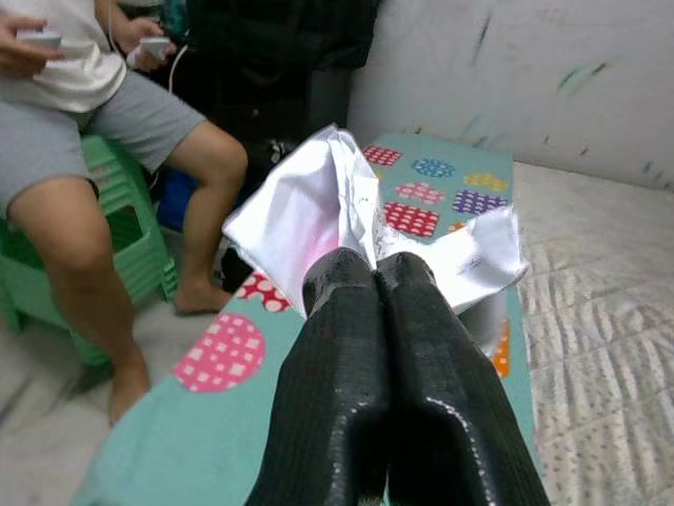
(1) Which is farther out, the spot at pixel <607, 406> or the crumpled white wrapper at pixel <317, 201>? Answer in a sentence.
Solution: The spot at pixel <607, 406> is the more distant one.
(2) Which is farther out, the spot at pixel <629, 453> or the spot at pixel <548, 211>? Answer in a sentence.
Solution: The spot at pixel <548, 211> is the more distant one.
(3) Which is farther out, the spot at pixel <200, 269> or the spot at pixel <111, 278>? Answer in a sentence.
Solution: The spot at pixel <200, 269> is the more distant one.
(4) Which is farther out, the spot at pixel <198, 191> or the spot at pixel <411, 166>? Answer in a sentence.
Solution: The spot at pixel <411, 166> is the more distant one.
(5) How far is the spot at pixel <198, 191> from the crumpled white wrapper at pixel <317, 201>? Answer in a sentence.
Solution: It comes to 91.6 centimetres.
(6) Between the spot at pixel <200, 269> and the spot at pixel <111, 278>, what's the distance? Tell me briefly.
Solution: About 30.8 centimetres, straight-line.
